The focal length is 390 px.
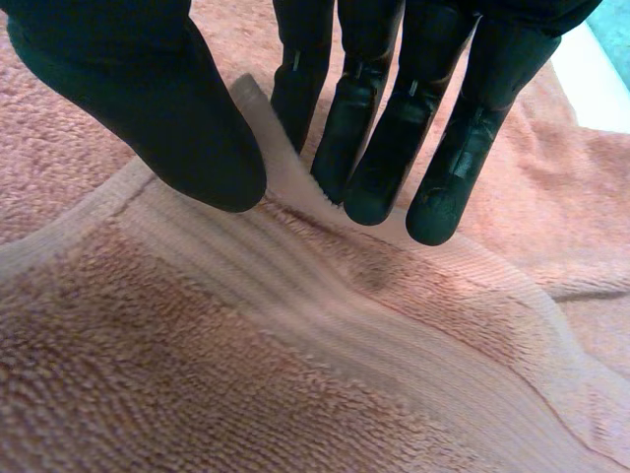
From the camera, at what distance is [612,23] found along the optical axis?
539 millimetres

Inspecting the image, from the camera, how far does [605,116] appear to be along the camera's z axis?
0.44 m

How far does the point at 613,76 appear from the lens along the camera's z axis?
51.5 centimetres

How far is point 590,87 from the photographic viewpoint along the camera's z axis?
1.492ft

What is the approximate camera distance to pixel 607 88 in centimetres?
48.3
